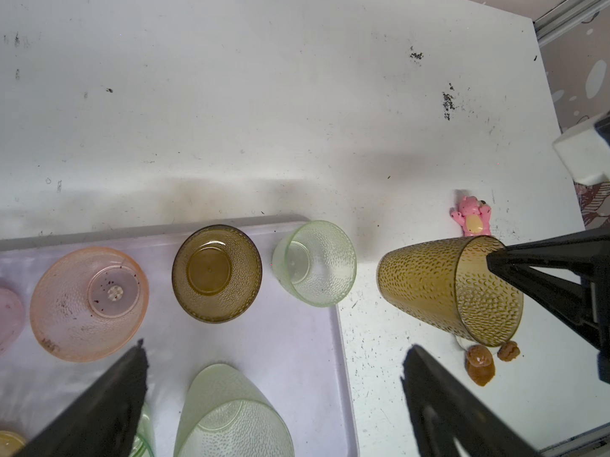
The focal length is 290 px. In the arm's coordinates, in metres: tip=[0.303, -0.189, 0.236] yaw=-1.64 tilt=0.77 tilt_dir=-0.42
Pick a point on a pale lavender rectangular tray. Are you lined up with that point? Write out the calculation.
Pale lavender rectangular tray: at (280, 343)
Going straight down, the gripper lands at: (211, 308)
Gap right in the picture ≈ 0.084 m
Gap up in the picture ≈ -0.043 m
Picture right, in the arm's axes = (cos(yaw), sin(yaw)) = (cos(-1.64), sin(-1.64)) = (-0.069, -0.998)
Picture up, in the arm's axes = (-sin(yaw), cos(yaw)) = (0.998, -0.069)
Move = gap right * picture right + gap up * picture up = 0.084 * (-0.069, -0.998) + (-0.043) * (0.998, -0.069) = (-0.049, -0.081) m
New position = tip + move = (0.303, -0.189) + (-0.049, -0.081) = (0.254, -0.270) m
Distance to move = sqrt((-0.049)^2 + (-0.081)^2) = 0.095 m
Lined up (within 0.02 m)? 0.095 >= 0.02, so no
